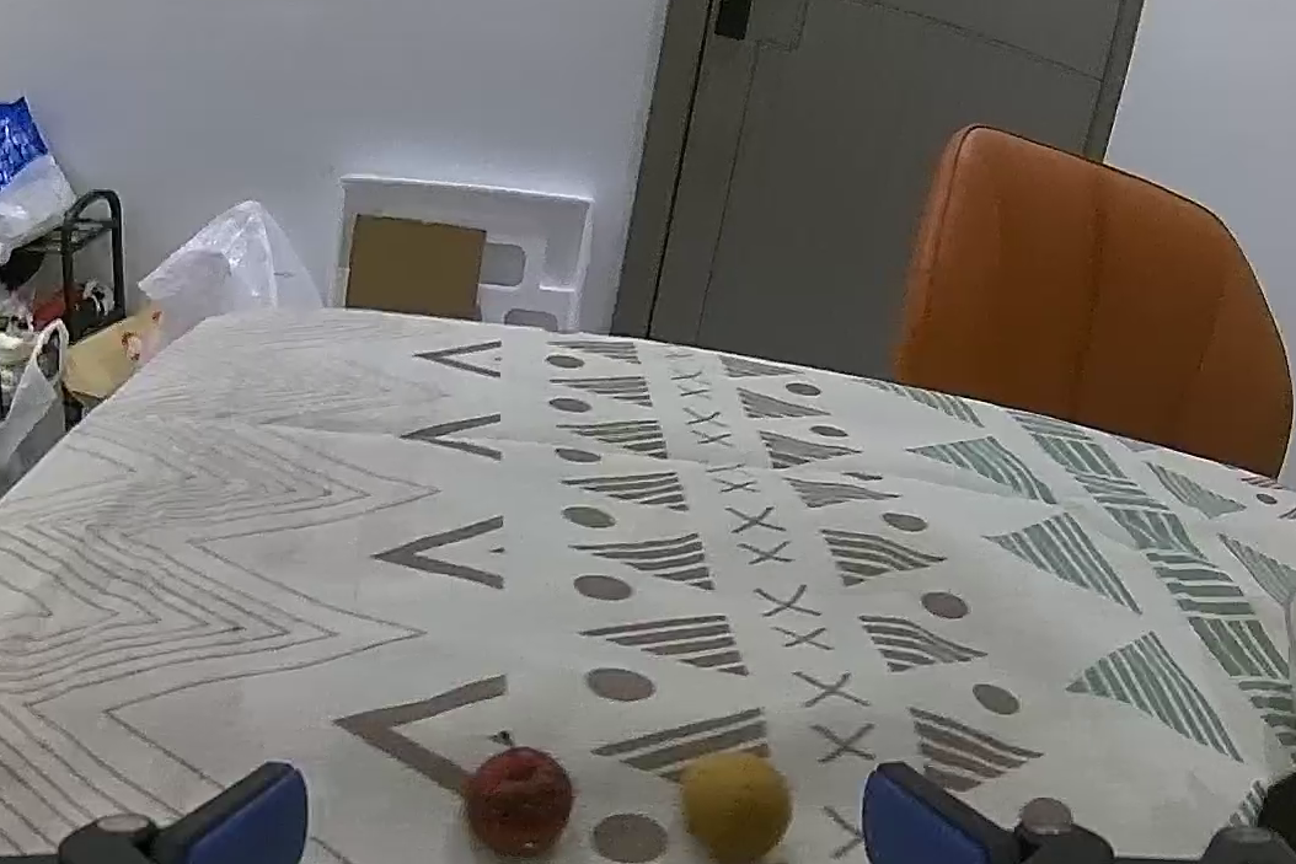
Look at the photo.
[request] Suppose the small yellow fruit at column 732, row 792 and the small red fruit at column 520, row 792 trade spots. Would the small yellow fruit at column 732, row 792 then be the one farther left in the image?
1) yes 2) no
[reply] 1
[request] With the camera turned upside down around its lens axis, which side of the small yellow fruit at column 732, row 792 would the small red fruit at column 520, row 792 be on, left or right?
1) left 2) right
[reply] 2
